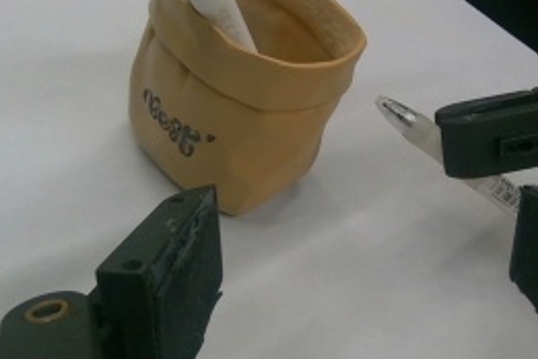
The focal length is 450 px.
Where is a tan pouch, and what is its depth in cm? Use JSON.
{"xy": [231, 106], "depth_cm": 14.9}
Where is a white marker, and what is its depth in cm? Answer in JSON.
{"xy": [225, 7], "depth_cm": 13.8}
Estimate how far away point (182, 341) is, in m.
0.08
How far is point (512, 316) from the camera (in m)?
0.21
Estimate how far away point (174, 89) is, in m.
0.16
